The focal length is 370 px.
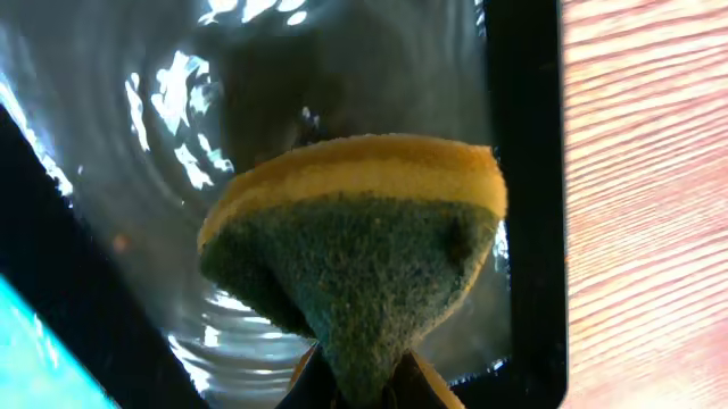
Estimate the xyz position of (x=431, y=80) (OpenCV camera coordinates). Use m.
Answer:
(0.030, -0.051, 0.154)

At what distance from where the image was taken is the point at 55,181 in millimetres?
137

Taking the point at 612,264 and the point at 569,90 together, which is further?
the point at 612,264

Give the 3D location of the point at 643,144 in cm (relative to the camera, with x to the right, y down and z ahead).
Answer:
(15.1, -3.1, 19.5)

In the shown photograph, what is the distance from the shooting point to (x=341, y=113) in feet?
0.495

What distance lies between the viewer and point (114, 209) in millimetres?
146

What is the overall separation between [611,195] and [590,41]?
0.282 ft

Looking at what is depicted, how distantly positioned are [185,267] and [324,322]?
0.117 metres

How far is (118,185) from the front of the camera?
0.143 metres

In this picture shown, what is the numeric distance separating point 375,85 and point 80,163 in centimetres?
11.7

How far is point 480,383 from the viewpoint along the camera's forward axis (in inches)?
8.84

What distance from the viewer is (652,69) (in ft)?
0.585

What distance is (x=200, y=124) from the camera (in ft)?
0.461

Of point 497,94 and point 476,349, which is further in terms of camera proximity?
point 476,349

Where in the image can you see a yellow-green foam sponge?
(354, 250)

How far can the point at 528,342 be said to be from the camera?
0.209 meters

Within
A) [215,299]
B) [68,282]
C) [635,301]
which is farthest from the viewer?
[635,301]

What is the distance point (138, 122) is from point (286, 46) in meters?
0.062
